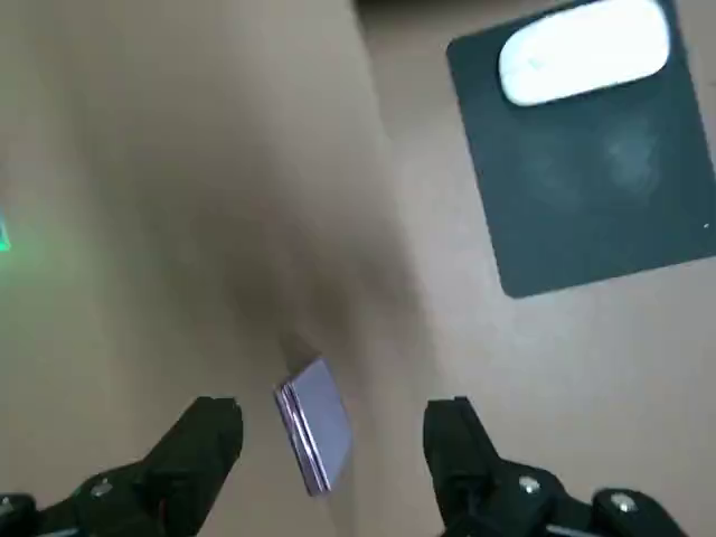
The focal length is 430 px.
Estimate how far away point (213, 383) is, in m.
0.377
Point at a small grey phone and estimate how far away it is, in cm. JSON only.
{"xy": [316, 425], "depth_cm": 28.9}
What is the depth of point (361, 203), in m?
0.351
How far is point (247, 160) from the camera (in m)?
0.365
